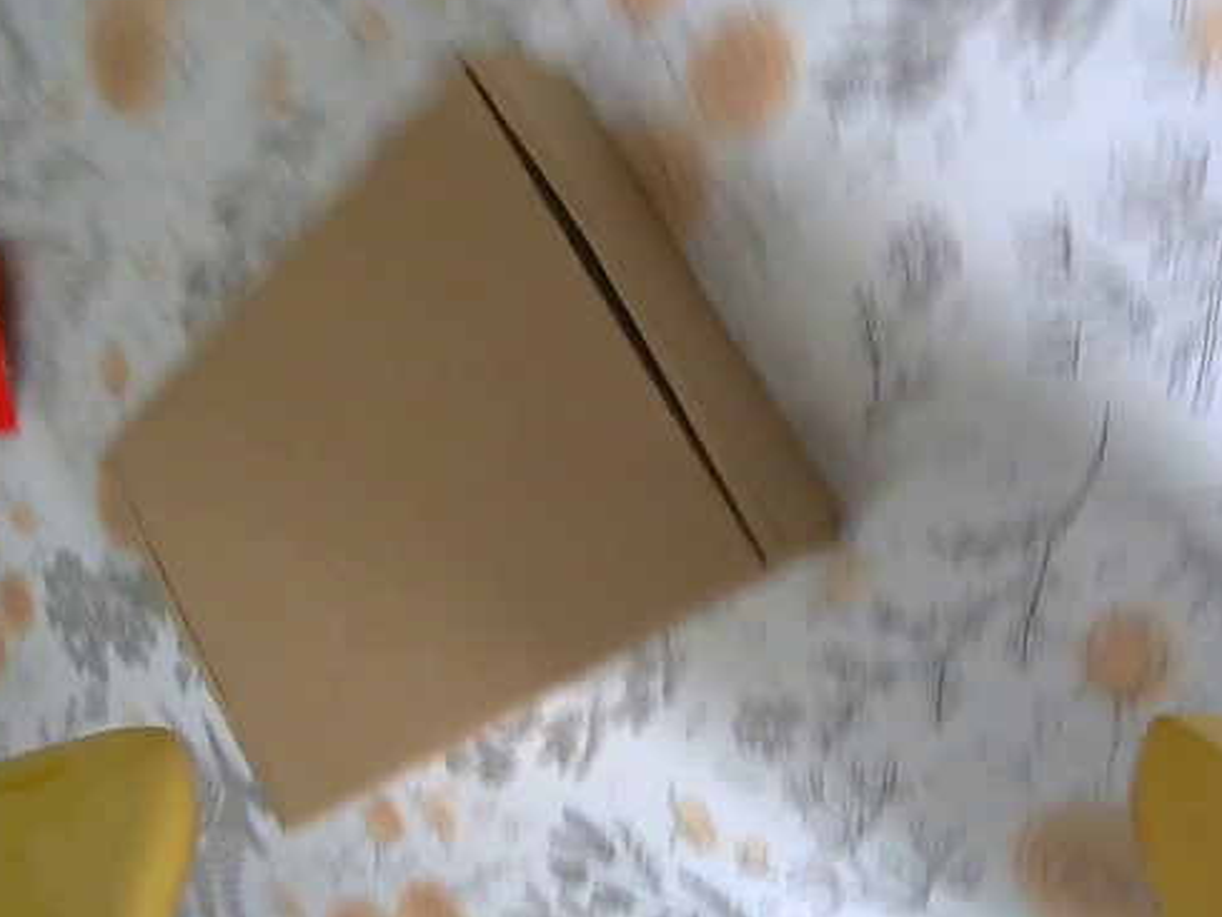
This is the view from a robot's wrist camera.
check: width of the paper box near (449,427) < 7 inches? Write 1 for yes and 0 for no.
Answer: 1
